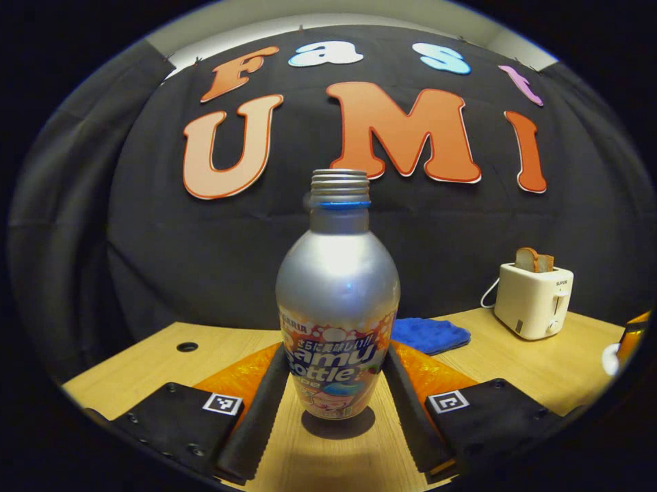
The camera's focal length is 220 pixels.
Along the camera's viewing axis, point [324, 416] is 12cm out.
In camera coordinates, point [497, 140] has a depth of 45cm.
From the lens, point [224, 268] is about 51cm away.
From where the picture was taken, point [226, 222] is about 49cm away.
